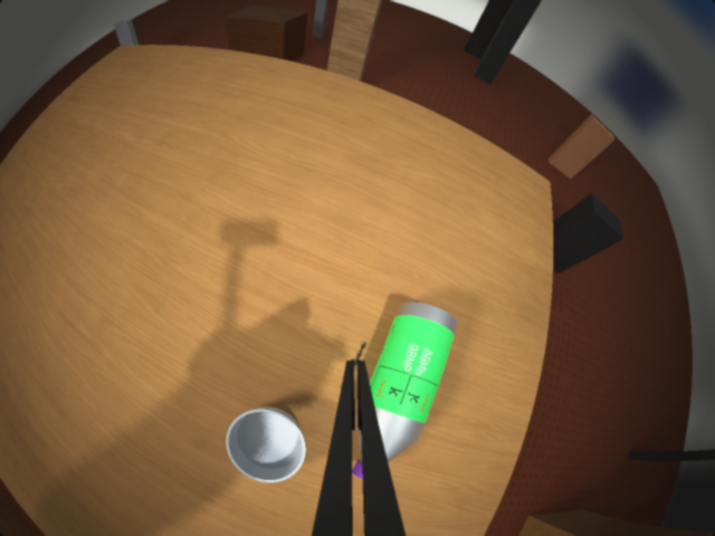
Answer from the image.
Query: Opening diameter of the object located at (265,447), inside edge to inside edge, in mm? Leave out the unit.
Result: 74
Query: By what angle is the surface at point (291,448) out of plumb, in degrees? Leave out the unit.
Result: 90
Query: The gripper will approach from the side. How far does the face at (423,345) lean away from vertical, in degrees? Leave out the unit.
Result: 79
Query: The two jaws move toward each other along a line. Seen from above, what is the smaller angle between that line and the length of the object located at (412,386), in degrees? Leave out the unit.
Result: 67
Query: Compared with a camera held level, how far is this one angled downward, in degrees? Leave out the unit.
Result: 67
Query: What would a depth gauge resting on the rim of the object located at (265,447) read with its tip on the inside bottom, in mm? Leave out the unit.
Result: 31
